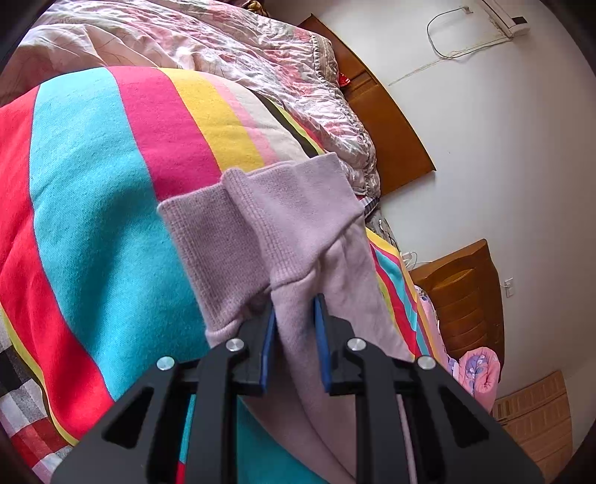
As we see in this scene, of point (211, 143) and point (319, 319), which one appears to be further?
point (211, 143)

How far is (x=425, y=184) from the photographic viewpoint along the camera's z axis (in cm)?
137.9

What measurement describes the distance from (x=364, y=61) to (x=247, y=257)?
1.78m

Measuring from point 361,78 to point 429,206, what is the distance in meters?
1.02

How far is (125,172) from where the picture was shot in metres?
0.08

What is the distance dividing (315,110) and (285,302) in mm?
1156

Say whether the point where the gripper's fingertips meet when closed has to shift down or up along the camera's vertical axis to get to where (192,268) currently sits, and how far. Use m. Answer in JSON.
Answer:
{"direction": "up", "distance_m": 0.025}

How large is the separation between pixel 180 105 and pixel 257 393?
16.6cm

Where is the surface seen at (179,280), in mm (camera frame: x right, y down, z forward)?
(-52, 15, 92)

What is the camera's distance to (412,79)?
3.664 ft

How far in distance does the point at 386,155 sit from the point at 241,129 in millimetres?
1469

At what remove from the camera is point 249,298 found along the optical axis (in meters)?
0.10

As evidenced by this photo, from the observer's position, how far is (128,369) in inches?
2.51

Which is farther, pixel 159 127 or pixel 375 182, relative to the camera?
pixel 375 182

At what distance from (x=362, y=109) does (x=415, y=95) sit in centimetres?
40.7

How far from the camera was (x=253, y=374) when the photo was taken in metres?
0.07

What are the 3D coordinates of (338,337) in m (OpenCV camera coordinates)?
(0.016, 0.035, 0.082)

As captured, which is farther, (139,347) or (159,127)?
(159,127)

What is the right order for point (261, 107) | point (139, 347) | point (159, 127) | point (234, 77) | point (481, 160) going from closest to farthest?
point (139, 347) < point (159, 127) < point (261, 107) < point (234, 77) < point (481, 160)

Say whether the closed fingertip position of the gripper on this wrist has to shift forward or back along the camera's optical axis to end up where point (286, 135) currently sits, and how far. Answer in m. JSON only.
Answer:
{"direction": "forward", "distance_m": 0.089}

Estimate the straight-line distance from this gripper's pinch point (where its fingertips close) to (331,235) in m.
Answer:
0.05

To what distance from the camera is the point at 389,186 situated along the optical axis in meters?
1.46

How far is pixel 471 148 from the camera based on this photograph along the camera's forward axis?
44.43 inches

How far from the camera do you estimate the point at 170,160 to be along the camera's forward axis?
0.10 m

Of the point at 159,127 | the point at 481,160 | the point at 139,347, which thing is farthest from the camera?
the point at 481,160

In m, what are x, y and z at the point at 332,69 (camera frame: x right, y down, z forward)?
(0.224, -1.126, 1.142)

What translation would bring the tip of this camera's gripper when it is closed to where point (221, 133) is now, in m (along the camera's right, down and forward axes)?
(-0.052, -0.111, 0.008)
